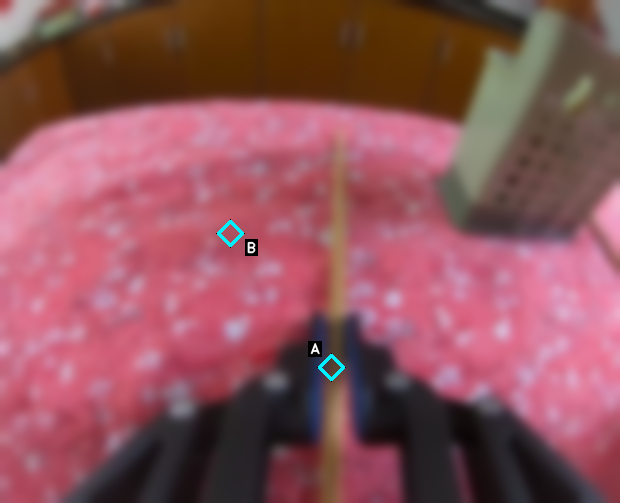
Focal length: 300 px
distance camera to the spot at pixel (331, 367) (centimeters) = 11
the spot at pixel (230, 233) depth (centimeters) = 16
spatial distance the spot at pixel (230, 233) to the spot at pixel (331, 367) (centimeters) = 9
